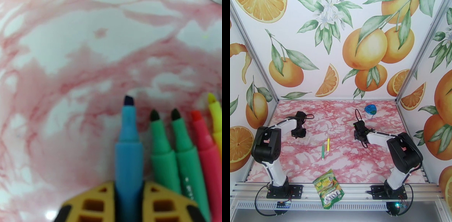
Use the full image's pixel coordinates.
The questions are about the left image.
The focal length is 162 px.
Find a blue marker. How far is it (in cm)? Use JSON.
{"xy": [129, 154], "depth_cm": 8.1}
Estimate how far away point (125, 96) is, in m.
0.10
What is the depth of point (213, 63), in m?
0.11
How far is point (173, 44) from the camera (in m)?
0.11
